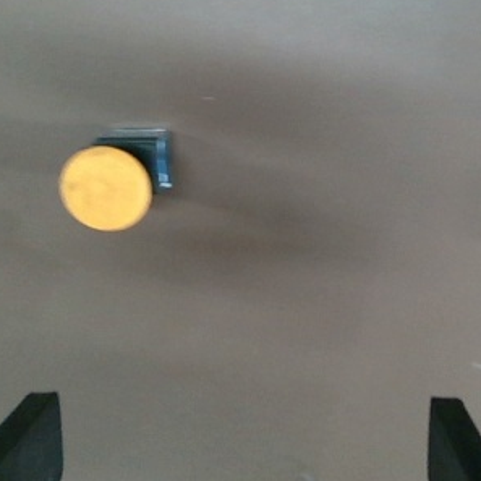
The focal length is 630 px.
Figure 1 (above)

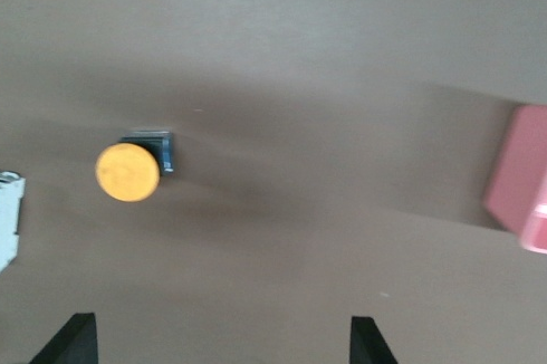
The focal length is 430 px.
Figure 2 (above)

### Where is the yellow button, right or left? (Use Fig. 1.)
Left.

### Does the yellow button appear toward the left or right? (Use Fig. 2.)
Left.

